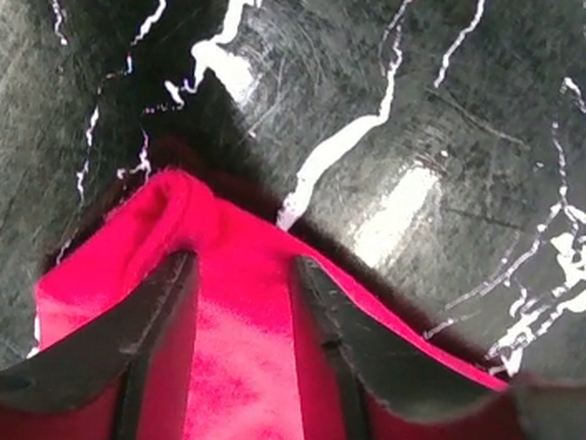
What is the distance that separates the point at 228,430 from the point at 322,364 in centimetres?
9.4

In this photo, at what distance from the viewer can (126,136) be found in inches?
5.52

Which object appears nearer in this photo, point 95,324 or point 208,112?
point 95,324

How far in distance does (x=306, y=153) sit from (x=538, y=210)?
71mm

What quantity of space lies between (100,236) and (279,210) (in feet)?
0.142

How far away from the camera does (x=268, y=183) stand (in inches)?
6.11

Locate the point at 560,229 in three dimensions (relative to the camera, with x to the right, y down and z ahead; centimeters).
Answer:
(7.5, 0.3, 18.8)

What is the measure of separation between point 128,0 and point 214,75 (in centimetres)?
2.4

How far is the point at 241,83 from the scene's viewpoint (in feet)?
0.465

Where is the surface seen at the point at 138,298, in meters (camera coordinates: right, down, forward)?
(-0.027, 0.013, 0.112)

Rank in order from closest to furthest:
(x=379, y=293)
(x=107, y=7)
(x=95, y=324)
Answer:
(x=95, y=324) < (x=107, y=7) < (x=379, y=293)

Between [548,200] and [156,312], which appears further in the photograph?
[548,200]

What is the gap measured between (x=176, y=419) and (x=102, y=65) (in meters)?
0.072

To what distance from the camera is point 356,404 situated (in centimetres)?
7.0

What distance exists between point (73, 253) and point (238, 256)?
0.125ft

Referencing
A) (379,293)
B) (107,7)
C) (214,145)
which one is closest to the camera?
(107,7)

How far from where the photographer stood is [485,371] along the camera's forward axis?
207mm

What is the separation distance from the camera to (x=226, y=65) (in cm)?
13.9

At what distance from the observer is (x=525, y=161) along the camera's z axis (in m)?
0.173

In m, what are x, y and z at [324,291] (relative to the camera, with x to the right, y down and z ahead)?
(0.005, 0.013, 0.119)

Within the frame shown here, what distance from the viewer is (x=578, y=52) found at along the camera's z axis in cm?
16.2

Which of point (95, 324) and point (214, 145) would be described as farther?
point (214, 145)

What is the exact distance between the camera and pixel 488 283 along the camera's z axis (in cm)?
19.0
